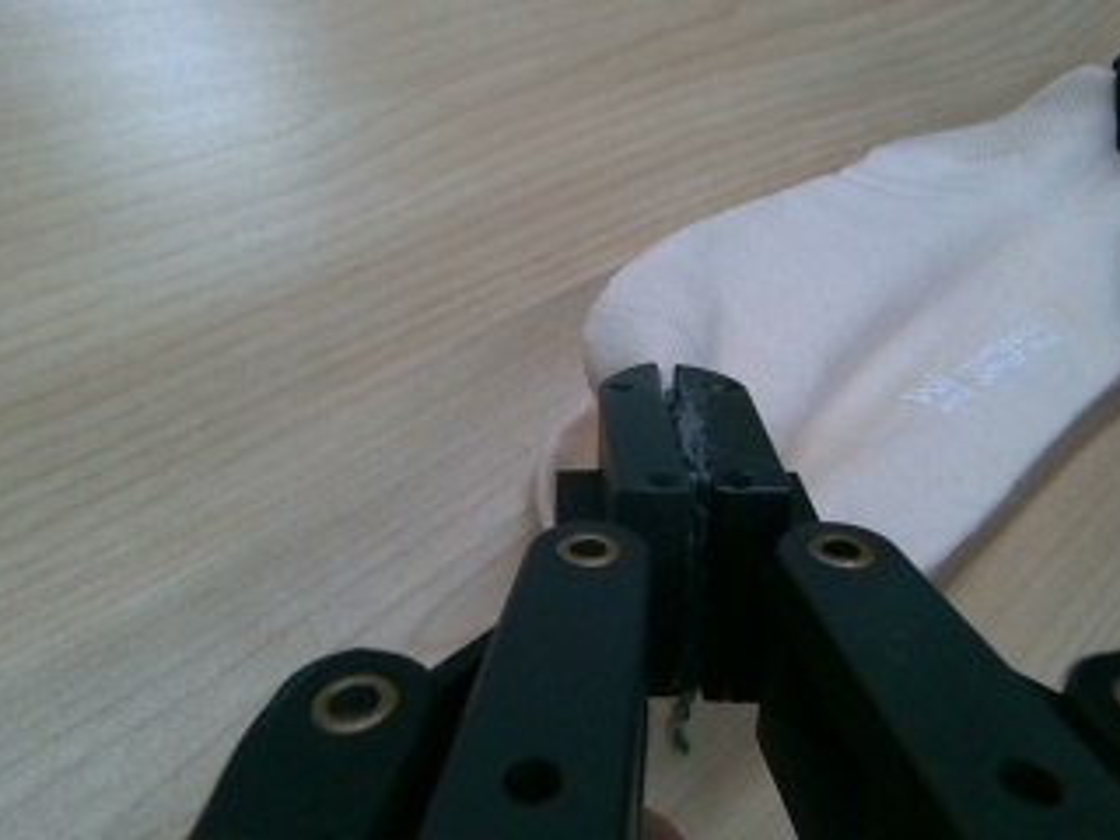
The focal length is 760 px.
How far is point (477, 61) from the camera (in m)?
0.221
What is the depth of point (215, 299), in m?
0.159
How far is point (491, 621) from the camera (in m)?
0.136
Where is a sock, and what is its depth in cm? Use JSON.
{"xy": [929, 295], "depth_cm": 17.1}
